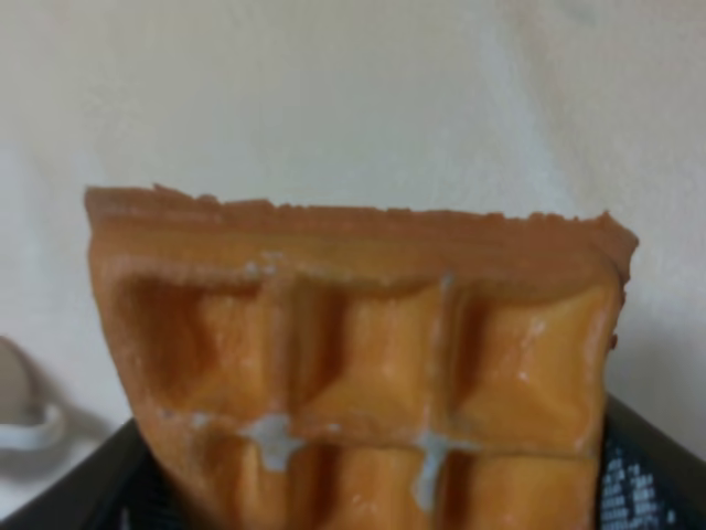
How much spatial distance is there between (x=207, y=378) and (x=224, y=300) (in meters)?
0.010

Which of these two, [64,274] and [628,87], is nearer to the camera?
[628,87]

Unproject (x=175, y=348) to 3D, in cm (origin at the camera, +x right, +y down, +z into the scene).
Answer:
(-2.2, 1.0, 8.3)

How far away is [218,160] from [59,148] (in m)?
0.060

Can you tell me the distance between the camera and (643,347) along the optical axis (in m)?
0.246

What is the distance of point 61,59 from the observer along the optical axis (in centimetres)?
24.6

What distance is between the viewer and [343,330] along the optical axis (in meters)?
0.083

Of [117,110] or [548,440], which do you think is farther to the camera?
[117,110]

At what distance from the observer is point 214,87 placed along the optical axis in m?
0.243

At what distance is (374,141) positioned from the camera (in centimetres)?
24.1

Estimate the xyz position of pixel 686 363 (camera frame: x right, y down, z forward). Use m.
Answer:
(0.120, 0.035, 0.245)

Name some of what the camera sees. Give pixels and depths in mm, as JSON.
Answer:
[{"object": "waffle", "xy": [364, 366], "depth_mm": 85}]

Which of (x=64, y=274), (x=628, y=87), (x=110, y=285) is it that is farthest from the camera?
(x=64, y=274)

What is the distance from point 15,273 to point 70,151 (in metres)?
0.053

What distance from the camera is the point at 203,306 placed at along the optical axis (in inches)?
3.25

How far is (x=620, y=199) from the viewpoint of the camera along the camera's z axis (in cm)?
23.7

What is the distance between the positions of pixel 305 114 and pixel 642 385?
0.158 meters

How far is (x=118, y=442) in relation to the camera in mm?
99
